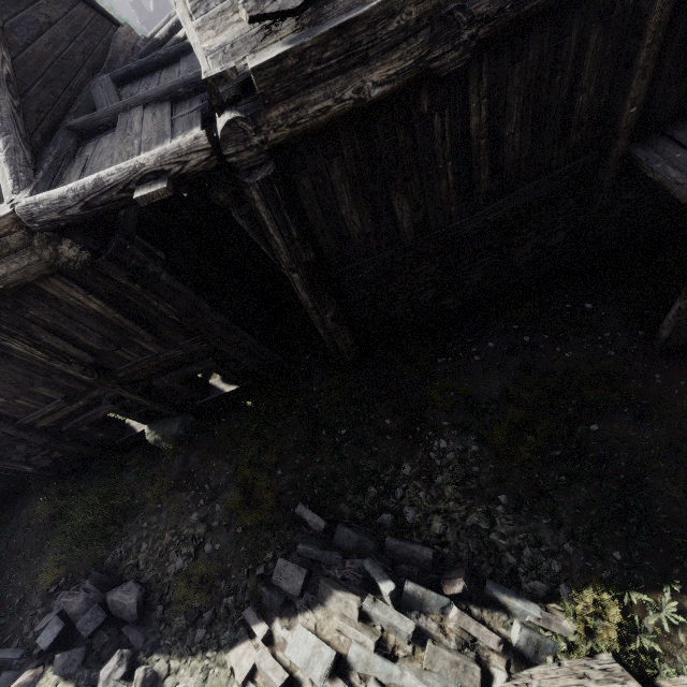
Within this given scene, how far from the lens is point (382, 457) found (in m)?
6.21

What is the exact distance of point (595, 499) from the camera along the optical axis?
16.0ft

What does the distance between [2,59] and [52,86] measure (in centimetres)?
101

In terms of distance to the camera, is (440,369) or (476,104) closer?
(476,104)

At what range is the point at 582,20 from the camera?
3.83 metres

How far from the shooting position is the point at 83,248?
4434mm

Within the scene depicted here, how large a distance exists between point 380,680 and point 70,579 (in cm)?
666

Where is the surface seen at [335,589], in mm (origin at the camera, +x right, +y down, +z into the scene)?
(-112, 3412, 4758)

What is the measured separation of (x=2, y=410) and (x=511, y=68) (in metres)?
10.1

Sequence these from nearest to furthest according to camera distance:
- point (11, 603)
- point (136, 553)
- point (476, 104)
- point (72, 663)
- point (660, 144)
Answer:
point (476, 104)
point (660, 144)
point (72, 663)
point (136, 553)
point (11, 603)

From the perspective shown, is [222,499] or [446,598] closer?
[446,598]

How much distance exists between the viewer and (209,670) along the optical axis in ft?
17.1

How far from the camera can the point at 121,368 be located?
254 inches

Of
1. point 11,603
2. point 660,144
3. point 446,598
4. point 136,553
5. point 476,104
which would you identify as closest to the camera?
point 476,104

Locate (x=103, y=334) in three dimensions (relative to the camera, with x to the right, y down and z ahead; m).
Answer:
(-4.05, -0.15, 5.80)

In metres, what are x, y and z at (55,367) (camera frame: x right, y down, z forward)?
(-5.18, 0.43, 6.17)

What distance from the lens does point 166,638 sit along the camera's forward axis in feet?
18.5

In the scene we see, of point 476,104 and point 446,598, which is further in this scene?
point 446,598

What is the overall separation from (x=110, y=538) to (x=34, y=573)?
239cm

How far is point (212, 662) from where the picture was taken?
17.2ft

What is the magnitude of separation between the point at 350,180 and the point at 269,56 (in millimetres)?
1597

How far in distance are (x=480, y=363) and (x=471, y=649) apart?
4257 millimetres

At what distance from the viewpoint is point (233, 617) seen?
5.48 meters
